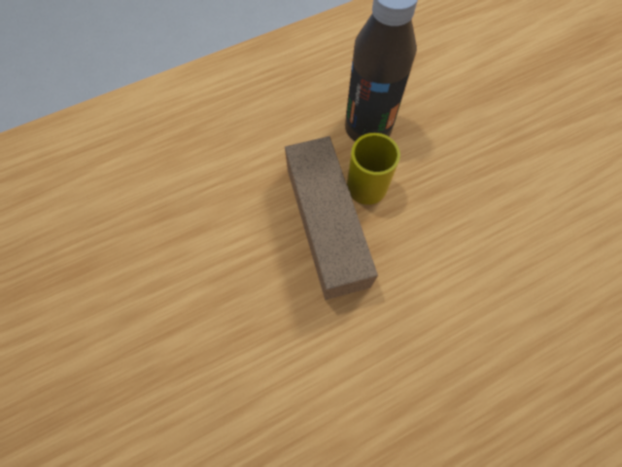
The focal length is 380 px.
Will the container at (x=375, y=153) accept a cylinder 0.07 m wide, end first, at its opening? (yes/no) no
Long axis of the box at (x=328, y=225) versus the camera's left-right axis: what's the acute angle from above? about 75 degrees
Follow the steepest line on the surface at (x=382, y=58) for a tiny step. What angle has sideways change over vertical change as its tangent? about 22 degrees
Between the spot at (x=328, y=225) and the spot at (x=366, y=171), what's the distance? about 0.05 m
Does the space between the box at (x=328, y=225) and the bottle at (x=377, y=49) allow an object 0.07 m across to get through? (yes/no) no
